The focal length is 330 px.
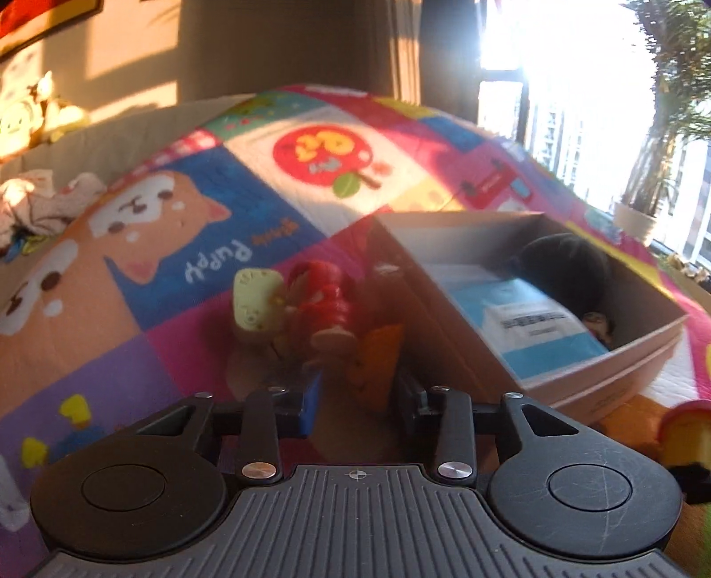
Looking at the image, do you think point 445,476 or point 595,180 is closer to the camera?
point 445,476

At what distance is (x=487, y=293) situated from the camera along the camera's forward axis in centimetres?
20.9

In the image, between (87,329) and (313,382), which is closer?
(313,382)

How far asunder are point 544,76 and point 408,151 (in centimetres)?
265.7

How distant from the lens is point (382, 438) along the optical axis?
0.166 m

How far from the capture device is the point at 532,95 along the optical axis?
2.152 metres

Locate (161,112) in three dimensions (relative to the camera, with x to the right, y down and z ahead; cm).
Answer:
(-62.9, -58.2, 82.3)

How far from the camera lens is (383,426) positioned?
172 mm

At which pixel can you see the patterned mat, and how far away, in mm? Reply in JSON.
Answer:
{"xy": [147, 249], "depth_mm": 236}

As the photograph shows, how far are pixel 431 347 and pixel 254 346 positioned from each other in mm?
117

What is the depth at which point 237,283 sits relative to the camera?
221 mm

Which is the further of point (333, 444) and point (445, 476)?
point (333, 444)

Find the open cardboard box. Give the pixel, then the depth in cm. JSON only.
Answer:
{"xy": [578, 383], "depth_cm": 11.8}

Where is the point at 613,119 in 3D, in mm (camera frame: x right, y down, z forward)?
(1880, -1271, 1632)

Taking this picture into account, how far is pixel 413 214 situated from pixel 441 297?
0.131 m

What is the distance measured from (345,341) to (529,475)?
0.427 feet

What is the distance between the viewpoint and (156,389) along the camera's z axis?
0.562 ft

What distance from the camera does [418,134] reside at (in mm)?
463

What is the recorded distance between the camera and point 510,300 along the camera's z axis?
19.9cm
